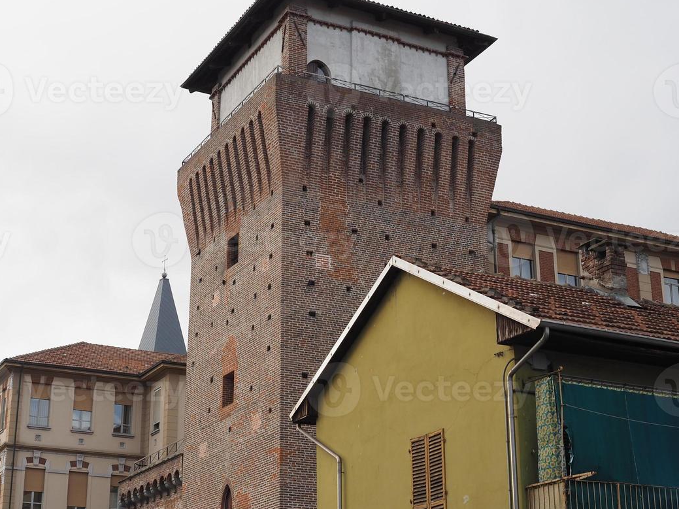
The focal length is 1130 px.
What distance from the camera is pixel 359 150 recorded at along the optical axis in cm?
3281

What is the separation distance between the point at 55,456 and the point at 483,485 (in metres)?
33.5

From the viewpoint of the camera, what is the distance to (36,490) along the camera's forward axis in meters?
46.6

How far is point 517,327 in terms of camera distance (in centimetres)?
1689

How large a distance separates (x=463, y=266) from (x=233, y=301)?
6921mm

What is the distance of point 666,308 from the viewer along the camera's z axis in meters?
21.4

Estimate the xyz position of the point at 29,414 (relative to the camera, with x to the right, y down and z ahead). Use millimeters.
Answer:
(-13125, 6769, 47644)

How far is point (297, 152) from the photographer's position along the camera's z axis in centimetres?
3193

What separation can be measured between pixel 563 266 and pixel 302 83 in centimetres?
1234

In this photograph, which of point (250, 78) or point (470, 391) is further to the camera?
point (250, 78)

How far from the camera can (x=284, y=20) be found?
3315cm

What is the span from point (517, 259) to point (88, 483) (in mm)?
21355

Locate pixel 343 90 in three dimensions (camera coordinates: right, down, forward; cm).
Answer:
(11, -473, 3269)

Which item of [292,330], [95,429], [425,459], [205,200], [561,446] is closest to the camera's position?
[561,446]

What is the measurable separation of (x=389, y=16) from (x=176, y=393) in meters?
20.4

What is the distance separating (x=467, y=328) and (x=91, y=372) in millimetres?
33458

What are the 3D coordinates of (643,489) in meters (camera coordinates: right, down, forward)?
(4.36, 3.37, 16.29)

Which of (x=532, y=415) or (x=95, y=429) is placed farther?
(x=95, y=429)

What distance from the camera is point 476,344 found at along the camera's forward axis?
59.3ft

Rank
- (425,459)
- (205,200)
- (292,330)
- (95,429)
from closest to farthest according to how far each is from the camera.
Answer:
(425,459), (292,330), (205,200), (95,429)

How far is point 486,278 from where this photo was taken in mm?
19829

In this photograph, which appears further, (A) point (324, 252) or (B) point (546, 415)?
(A) point (324, 252)

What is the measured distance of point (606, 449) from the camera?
1643 centimetres
